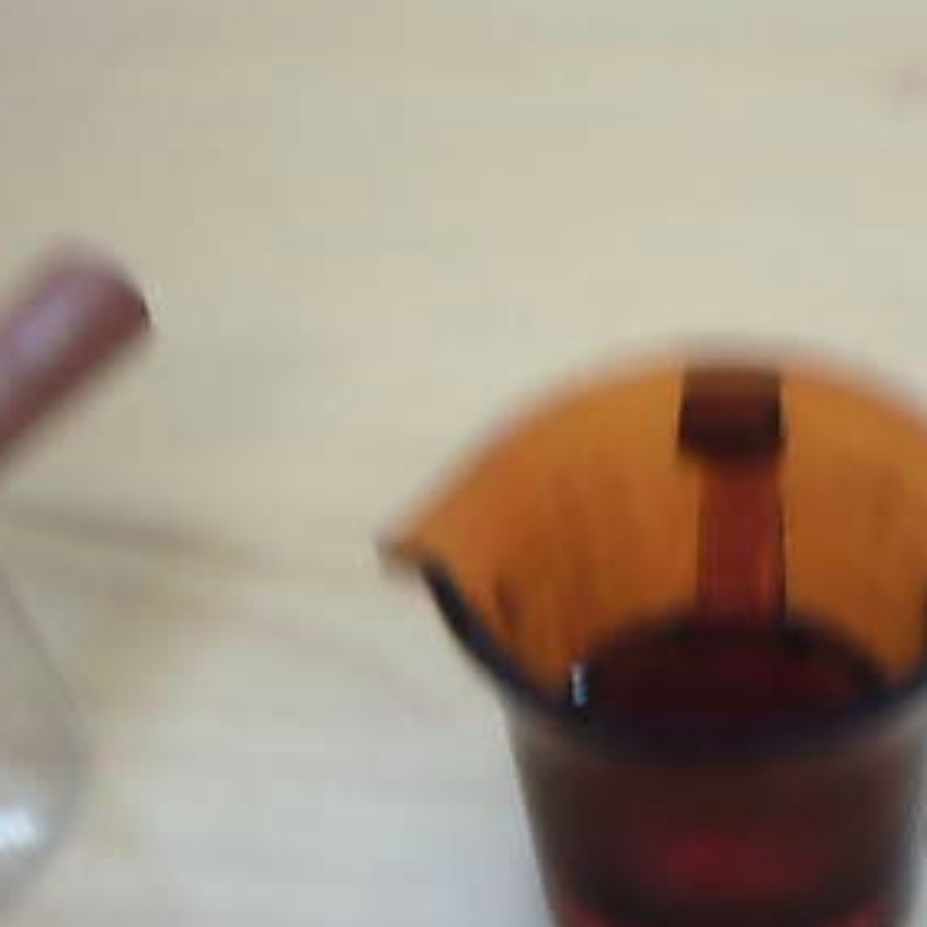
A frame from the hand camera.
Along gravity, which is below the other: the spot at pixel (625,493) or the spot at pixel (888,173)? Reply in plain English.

It's the spot at pixel (888,173).

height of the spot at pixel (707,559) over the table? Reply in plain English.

Its height is 3.5 cm.

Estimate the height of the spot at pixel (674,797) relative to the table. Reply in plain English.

Its height is 4.6 cm.

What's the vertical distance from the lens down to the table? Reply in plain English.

The camera is at 17.0 cm.

